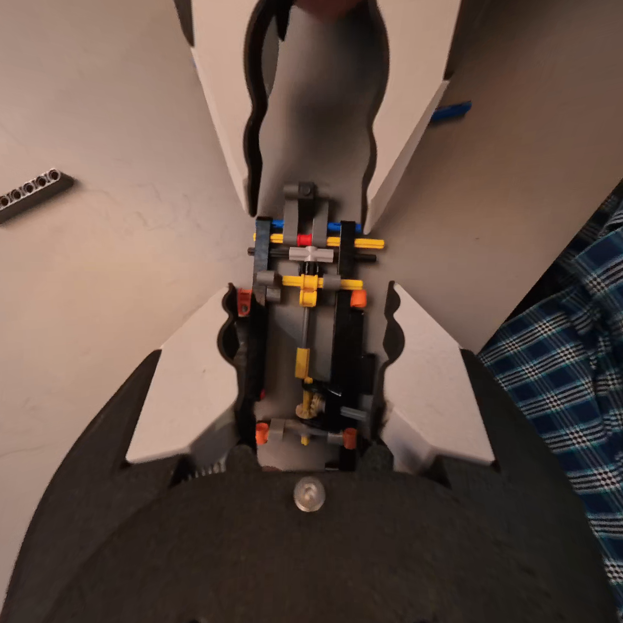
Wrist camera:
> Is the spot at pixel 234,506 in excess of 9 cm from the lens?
Nope.
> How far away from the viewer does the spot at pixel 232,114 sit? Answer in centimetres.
10.4 cm.
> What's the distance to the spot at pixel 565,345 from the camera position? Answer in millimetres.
161 mm.
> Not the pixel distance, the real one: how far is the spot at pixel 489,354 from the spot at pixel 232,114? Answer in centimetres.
21.2 cm.
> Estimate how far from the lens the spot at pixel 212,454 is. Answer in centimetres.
6.7 cm.
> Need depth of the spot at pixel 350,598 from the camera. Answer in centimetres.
3.8 cm.
